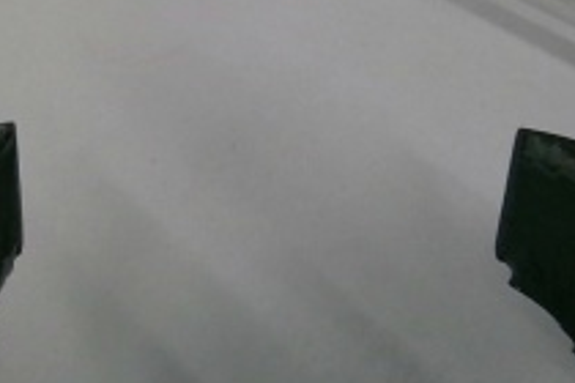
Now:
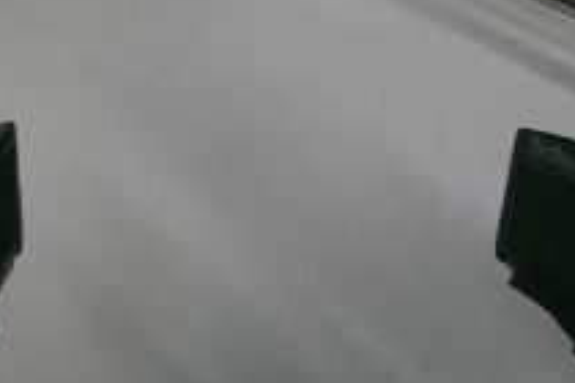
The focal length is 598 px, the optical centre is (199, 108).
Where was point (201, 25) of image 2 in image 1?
[208, 6]
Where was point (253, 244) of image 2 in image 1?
[261, 237]
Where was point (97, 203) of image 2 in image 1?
[98, 192]
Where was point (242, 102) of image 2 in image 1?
[250, 87]
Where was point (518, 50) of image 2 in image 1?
[541, 36]
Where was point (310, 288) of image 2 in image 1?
[321, 284]
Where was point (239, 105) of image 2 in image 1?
[248, 90]
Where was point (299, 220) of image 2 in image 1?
[310, 212]
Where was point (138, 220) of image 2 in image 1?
[141, 209]
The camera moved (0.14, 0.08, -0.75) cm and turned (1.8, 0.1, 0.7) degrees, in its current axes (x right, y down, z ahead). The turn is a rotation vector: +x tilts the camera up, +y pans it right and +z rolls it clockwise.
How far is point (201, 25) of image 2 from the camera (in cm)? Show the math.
In image 1: (208, 6)
Lens distortion: small
With the camera's turn undone = (208, 6) rotated by (-1.8, -0.1, -0.7) degrees = (206, 25)
Shift in x = 206 - 201 = 5 px, too small to triangulate
Depth ~ 19.3 cm
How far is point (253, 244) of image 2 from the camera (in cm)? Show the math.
In image 1: (261, 237)
Lens distortion: small
With the camera's turn undone = (261, 237) rotated by (-1.8, -0.1, -0.7) degrees = (262, 256)
Shift in y = 256 - 244 = 12 px
Pixels from centre = 256 - 108 = 148 px
Depth = (focal length * move down - pixels from centre * move ahead) / shift = (598 * 0.08 - 148 * (-0.75)) / 12 = (47.84 - (-111)) / 12 = 158.84 / 12 = 13.2 cm
